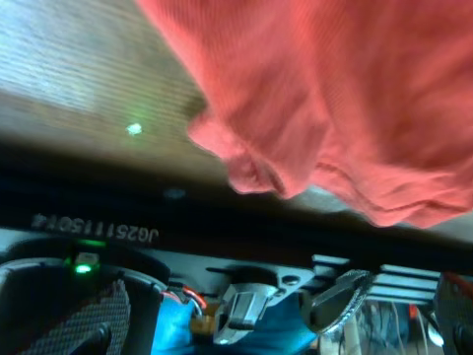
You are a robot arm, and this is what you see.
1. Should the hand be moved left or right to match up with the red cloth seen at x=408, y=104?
right
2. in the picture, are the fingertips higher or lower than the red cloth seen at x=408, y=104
Lower.
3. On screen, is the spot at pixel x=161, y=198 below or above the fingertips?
Above.
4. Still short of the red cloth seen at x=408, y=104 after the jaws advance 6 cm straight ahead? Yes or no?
No.
